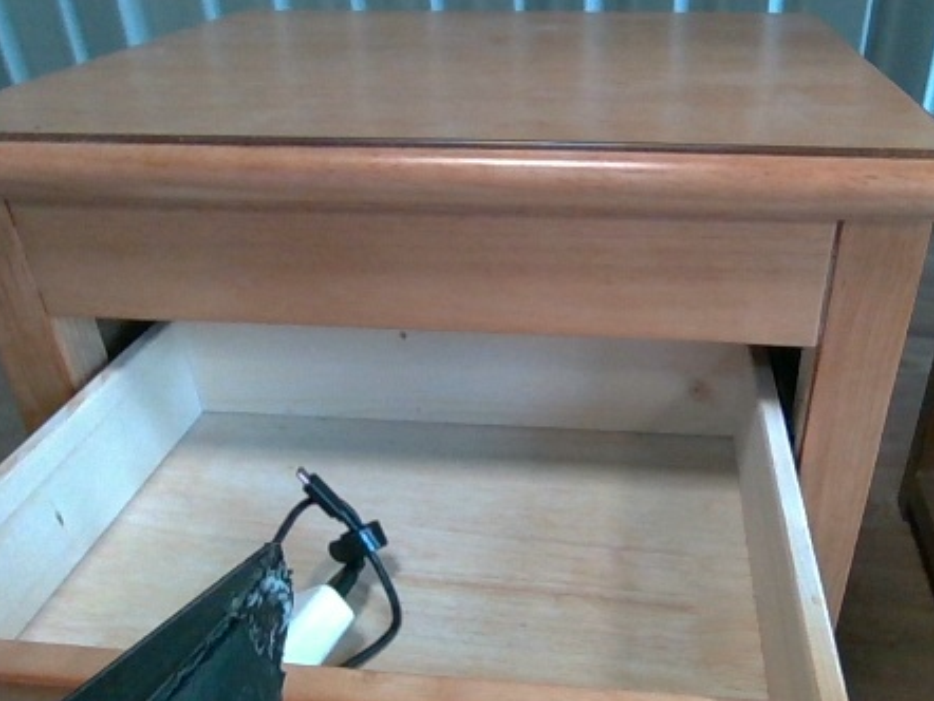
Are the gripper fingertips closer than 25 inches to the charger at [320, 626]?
yes
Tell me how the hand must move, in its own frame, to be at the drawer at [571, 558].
right: 0.1 inches, then down: 8.7 inches, then forward: 9.6 inches
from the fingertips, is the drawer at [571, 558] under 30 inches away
yes
